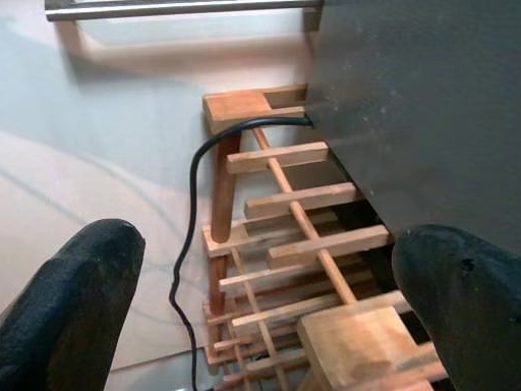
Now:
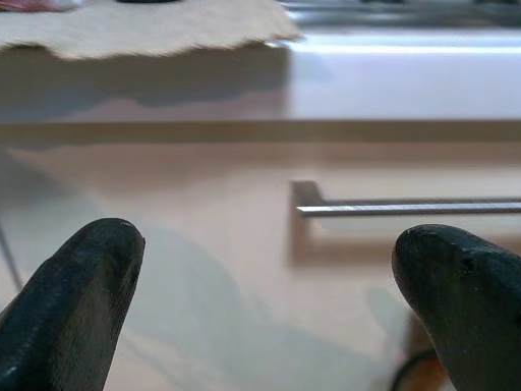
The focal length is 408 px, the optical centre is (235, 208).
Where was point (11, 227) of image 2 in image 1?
out of view
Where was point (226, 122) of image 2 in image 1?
out of view
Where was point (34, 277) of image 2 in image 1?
on the gripper
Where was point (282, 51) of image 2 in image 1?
out of view
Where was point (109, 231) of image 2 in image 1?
on the gripper
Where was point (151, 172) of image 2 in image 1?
out of view
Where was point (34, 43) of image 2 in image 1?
out of view
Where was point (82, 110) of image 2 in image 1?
out of view
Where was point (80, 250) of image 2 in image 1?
on the gripper
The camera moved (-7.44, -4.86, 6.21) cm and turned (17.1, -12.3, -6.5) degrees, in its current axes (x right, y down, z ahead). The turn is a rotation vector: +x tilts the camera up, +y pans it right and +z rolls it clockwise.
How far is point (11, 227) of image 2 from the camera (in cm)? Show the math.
Match in image 1: out of view, so can't triangulate
Estimated depth ≈ 25.3 cm
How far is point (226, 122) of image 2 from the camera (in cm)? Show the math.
Match in image 1: out of view, so can't triangulate
Estimated depth ≈ 21.8 cm
